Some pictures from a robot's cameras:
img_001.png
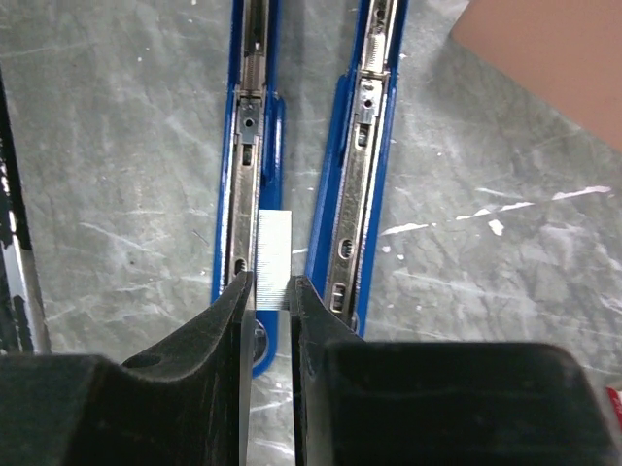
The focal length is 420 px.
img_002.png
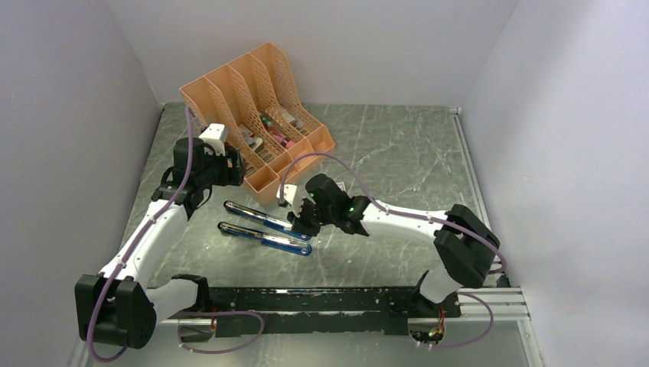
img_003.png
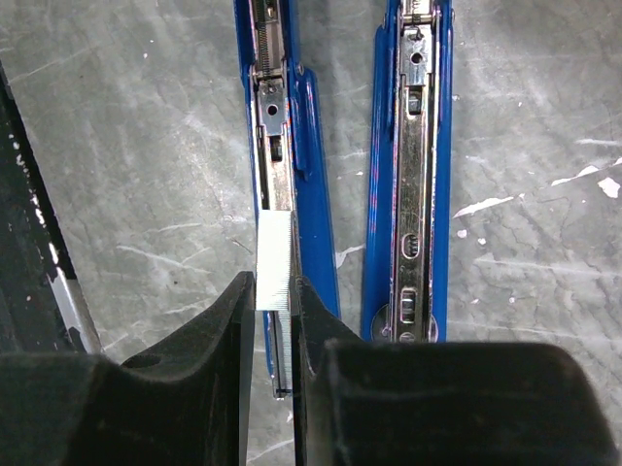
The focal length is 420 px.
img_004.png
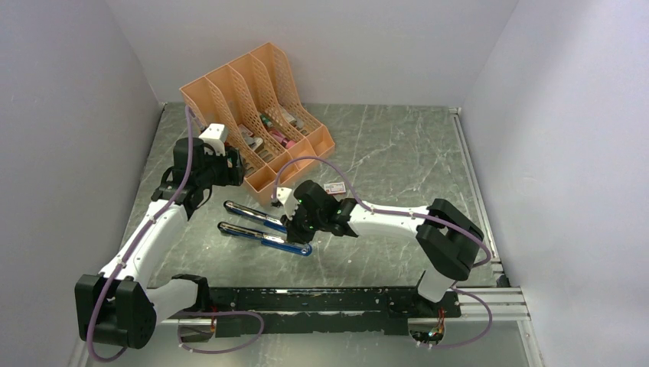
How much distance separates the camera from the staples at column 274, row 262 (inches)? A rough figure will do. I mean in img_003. 6 in
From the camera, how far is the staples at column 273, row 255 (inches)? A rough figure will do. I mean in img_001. 6 in
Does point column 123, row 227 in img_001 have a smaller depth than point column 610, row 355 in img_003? No
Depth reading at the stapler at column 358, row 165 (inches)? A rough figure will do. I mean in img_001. 8 in
